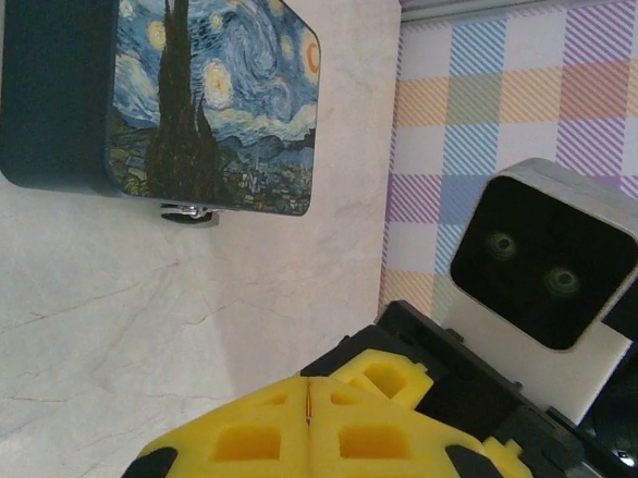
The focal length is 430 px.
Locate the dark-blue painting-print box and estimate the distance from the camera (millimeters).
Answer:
(216, 96), 207 millimeters

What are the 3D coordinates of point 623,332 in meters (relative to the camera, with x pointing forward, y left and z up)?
(0.112, -0.079, -0.024)

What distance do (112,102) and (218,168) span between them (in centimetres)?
6.5

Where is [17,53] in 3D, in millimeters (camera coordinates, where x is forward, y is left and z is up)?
(180, 131, 81)

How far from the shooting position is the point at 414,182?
2.562ft

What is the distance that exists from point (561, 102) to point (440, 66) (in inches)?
8.18

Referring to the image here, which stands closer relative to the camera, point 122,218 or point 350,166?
point 122,218

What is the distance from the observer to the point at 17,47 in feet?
0.592

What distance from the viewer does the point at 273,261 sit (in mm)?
413

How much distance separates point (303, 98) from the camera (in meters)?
0.286

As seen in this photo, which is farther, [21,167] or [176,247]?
[176,247]

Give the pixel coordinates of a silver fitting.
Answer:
[187, 212]

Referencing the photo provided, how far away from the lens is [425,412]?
14.0cm

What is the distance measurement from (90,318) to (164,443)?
204 millimetres

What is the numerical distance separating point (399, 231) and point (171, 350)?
22.04 inches

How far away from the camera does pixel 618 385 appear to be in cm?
17.4

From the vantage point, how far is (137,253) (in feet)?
0.866

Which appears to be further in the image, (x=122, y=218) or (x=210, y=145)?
(x=122, y=218)

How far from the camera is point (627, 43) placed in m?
0.650
